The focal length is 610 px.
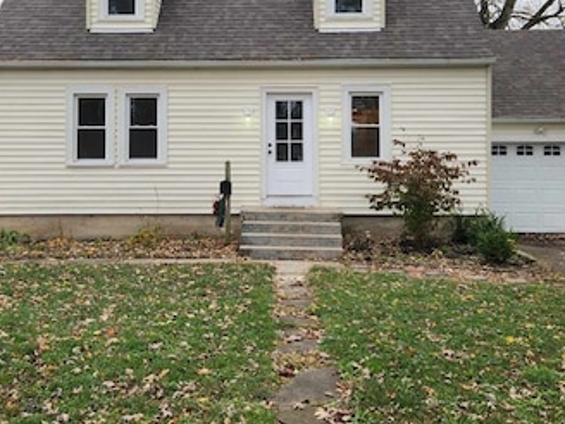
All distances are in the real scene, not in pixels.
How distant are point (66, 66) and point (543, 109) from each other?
10483 mm

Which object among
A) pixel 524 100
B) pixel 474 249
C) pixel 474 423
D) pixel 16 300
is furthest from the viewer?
pixel 524 100

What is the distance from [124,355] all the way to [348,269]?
4.60m

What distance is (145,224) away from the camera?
11661mm

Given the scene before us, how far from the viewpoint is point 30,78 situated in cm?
1130

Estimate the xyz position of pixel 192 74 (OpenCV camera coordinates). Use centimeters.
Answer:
(-177, -267, 1151)

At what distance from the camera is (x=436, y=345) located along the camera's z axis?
5.59 meters

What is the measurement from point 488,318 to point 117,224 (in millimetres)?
7393

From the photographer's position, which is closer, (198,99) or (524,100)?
(198,99)

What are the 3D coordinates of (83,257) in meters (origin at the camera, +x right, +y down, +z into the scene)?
(-3.20, 0.71, 9.77)

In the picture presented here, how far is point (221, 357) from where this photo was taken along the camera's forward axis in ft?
16.8

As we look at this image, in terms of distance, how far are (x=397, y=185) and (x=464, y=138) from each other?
2121mm

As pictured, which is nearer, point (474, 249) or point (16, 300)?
point (16, 300)

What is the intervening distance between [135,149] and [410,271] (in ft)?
18.9

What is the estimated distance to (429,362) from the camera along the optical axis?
5146 mm

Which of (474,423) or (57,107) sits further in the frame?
(57,107)

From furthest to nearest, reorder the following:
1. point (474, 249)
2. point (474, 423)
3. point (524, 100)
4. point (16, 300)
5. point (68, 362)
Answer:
point (524, 100)
point (474, 249)
point (16, 300)
point (68, 362)
point (474, 423)

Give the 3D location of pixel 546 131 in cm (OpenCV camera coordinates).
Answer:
(603, -187, 1403)

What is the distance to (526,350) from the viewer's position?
5558mm

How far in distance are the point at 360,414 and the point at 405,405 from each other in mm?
343

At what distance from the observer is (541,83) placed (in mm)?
14620

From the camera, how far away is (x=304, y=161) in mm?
11834

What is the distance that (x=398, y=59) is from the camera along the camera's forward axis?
37.2ft
